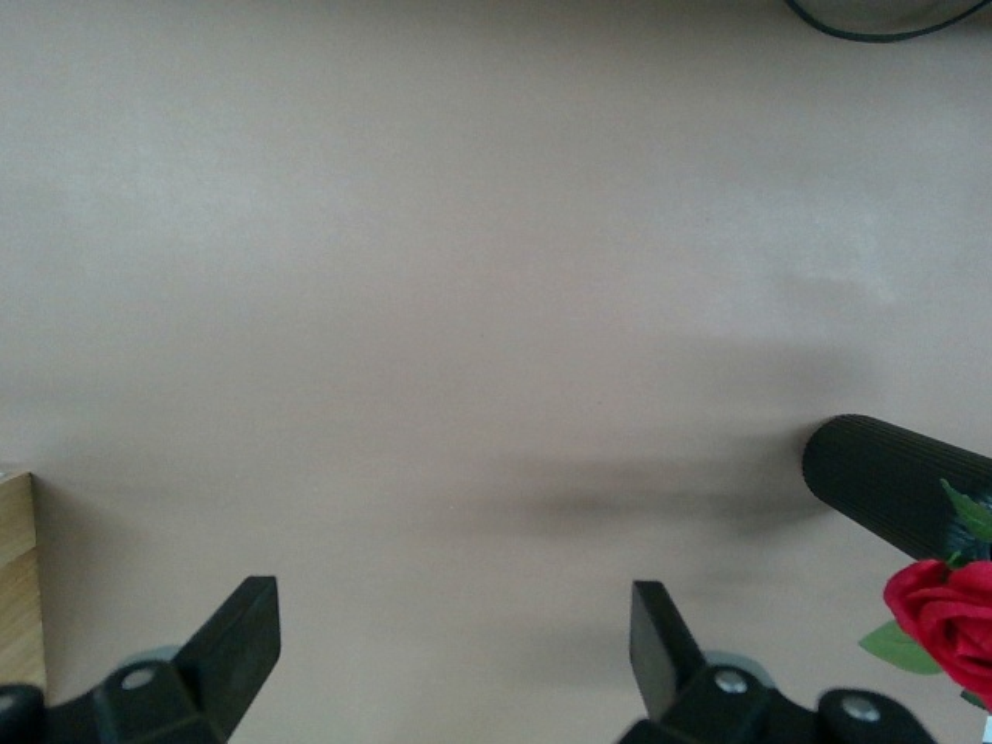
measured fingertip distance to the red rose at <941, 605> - 21.7cm.
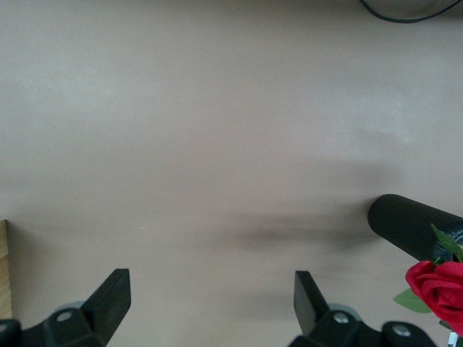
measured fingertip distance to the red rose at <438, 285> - 21.8cm.
